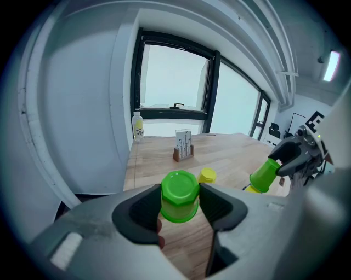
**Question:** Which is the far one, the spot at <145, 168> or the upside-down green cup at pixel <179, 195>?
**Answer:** The spot at <145, 168>.

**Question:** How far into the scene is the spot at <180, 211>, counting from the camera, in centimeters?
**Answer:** 8.5 centimeters.

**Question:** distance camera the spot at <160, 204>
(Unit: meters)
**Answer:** 0.084 meters.

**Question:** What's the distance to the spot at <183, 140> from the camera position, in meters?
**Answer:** 0.383 meters.

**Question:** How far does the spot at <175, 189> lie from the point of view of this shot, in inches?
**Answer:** 3.5 inches.

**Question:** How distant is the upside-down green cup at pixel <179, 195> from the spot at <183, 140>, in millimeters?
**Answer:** 308 millimeters.

